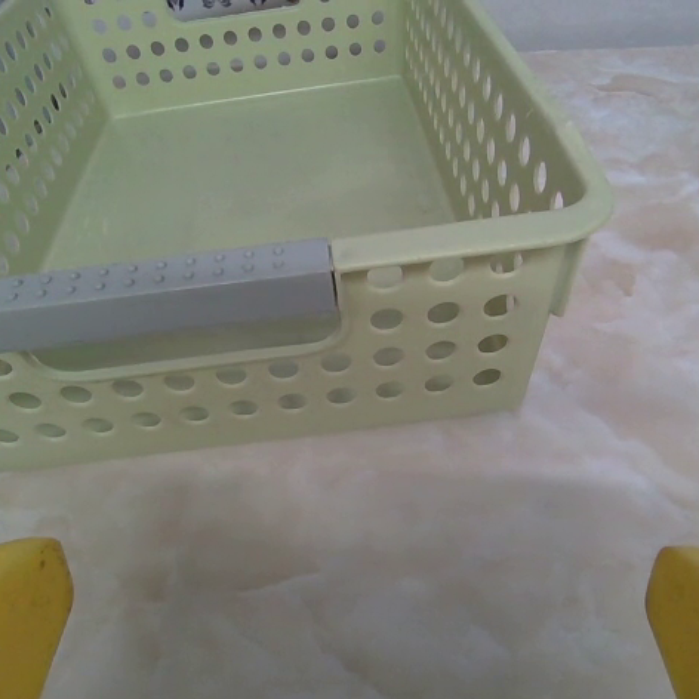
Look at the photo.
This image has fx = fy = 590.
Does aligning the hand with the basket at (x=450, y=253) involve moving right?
Yep

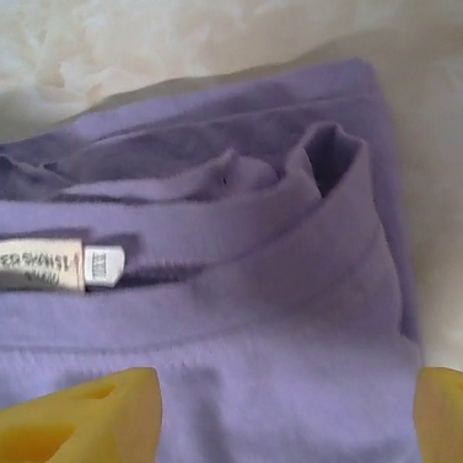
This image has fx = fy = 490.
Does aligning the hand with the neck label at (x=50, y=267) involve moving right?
Nope

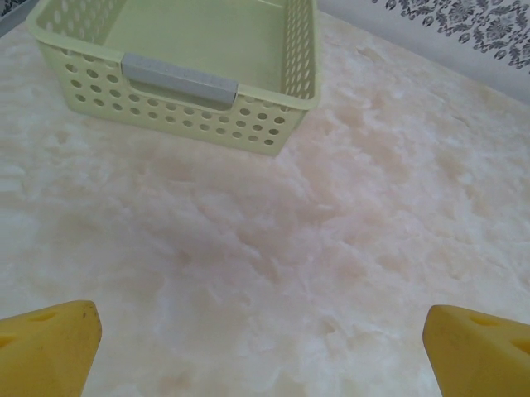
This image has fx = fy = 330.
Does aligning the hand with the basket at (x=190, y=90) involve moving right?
Nope

